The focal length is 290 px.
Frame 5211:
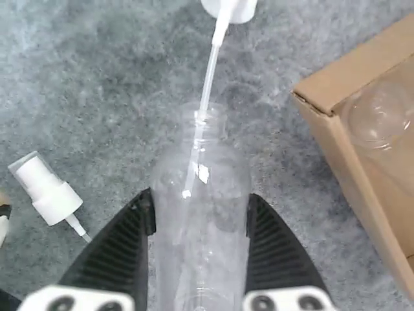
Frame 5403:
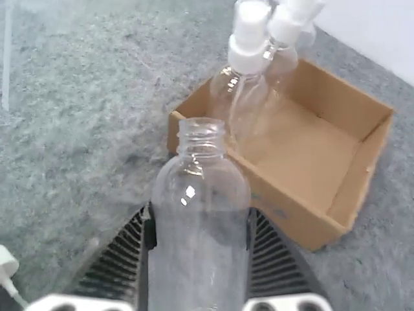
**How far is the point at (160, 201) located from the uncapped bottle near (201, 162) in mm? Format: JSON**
{"result_mm": 23}

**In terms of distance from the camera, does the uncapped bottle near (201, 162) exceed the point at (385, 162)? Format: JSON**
{"result": false}

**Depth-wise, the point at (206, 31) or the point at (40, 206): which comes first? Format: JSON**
{"result": "point at (40, 206)"}

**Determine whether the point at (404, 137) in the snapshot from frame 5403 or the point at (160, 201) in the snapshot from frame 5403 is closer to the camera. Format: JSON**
{"result": "point at (160, 201) in the snapshot from frame 5403"}

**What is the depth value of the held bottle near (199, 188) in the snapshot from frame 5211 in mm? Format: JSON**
{"result_mm": 120}

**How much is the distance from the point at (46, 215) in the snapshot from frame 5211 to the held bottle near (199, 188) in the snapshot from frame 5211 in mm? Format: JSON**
{"result_mm": 111}

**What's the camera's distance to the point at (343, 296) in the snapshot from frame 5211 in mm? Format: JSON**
{"result_mm": 236}

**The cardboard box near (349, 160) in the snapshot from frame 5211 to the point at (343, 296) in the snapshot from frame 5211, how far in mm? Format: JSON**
{"result_mm": 161}

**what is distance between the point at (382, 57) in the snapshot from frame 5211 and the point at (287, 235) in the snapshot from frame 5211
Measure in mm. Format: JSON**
{"result_mm": 95}

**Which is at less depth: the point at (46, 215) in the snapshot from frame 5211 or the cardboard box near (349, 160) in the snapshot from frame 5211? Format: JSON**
{"result": "cardboard box near (349, 160) in the snapshot from frame 5211"}

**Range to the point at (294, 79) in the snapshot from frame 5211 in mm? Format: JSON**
{"result_mm": 170}

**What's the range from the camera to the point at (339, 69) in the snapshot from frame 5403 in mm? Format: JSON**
{"result_mm": 363}

